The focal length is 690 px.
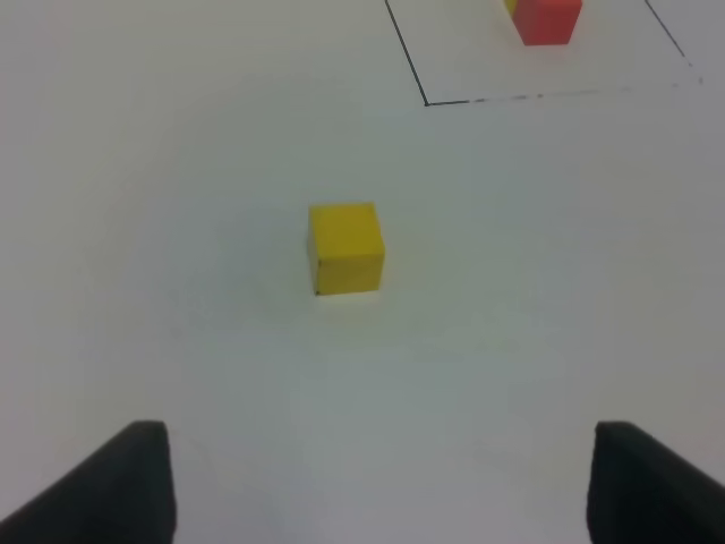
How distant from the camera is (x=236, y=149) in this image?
493 millimetres

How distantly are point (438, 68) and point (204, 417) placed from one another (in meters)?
0.34

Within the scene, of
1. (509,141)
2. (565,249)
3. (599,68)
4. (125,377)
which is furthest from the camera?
(599,68)

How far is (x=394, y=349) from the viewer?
1.330 feet

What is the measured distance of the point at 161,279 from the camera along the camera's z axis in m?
0.42

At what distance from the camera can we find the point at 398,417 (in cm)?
38.1

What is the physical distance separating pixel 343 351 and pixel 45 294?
0.18m

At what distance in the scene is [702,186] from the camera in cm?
49.7

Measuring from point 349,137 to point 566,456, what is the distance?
10.46 inches

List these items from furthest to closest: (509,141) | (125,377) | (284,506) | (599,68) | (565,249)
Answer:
(599,68) > (509,141) > (565,249) > (125,377) > (284,506)

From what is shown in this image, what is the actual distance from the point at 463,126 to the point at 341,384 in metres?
0.23

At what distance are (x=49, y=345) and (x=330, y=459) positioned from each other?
17.3 centimetres

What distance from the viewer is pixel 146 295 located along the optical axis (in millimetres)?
417

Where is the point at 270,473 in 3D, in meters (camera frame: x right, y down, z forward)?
(-0.047, 0.106, 0.359)

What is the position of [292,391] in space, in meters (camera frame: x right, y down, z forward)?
(-0.038, 0.069, 0.386)

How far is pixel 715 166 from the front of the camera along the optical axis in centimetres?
51.0

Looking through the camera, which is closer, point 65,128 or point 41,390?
point 41,390

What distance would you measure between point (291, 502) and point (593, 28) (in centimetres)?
47.5

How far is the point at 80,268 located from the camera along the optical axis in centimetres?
42.7

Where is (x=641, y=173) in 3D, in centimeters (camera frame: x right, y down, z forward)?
(20.2, -6.8, 50.1)

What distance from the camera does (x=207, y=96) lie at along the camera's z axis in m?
0.52

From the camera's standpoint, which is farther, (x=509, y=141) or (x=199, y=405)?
(x=509, y=141)

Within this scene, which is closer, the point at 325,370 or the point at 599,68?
the point at 325,370
